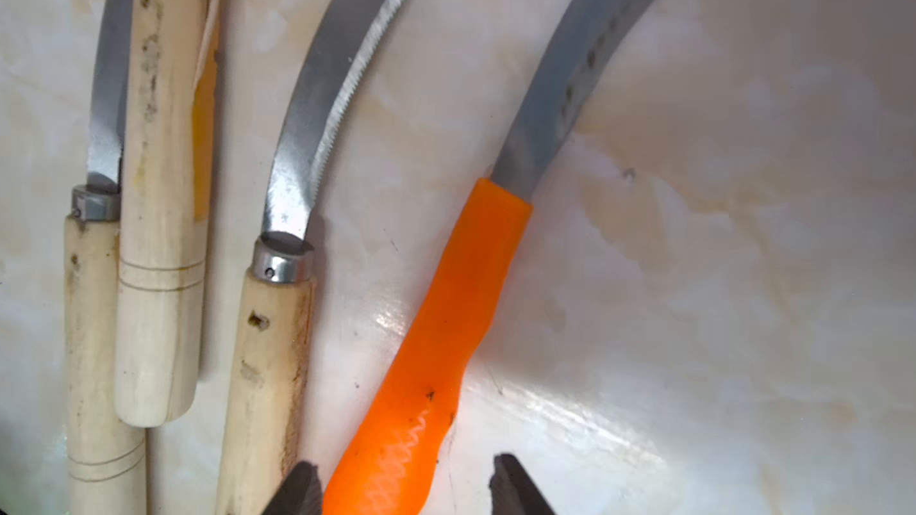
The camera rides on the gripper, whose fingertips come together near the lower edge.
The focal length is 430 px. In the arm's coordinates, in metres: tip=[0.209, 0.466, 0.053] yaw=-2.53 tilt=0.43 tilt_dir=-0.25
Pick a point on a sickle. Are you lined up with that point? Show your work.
Sickle: pixel (431, 376)
Spot straight below the gripper: (435, 429)
Error right in the image ≈ -0.002 m
Error up in the image ≈ 0.013 m
Image right, in the arm's axes = (cos(yaw), sin(yaw)) = (cos(-2.53), sin(-2.53)) = (-0.819, -0.574)
Image up, in the arm's axes = (-sin(yaw), cos(yaw)) = (0.574, -0.819)
Move = error right × image right + error up × image up = -0.002 × (-0.819, -0.574) + 0.013 × (0.574, -0.819) = (0.009, -0.009) m
Goal = tip + move = (0.209, 0.466) + (0.009, -0.009) = (0.218, 0.457) m
Length of the move = √(0.009² + (-0.009)²) = 0.013 m
Lined up (within 0.02 m)? 0.013 < 0.02, so yes
